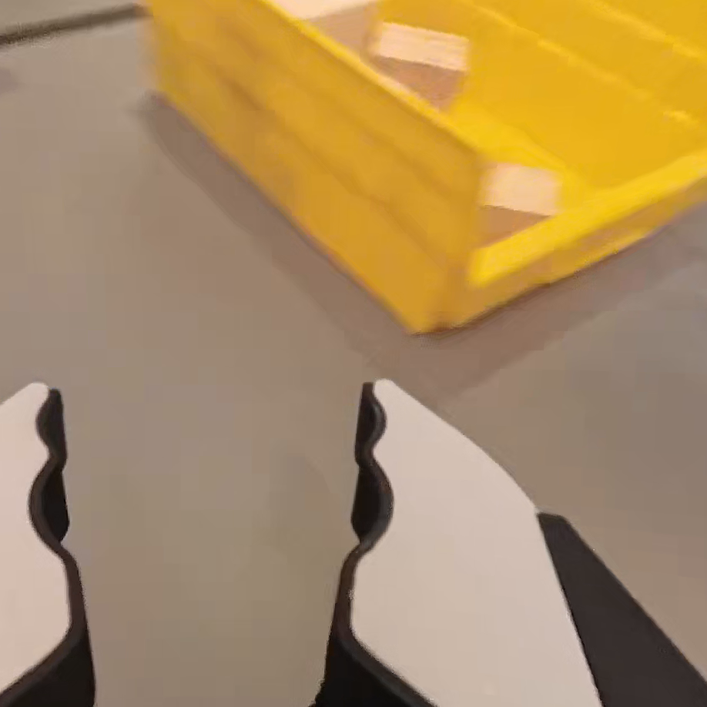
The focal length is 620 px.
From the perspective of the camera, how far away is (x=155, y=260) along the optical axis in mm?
317

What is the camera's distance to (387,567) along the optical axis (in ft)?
0.27

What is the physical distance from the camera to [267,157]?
0.35 metres

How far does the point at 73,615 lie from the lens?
6.5cm

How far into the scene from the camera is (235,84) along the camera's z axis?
34.6 cm

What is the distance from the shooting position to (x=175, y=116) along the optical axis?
1.349ft
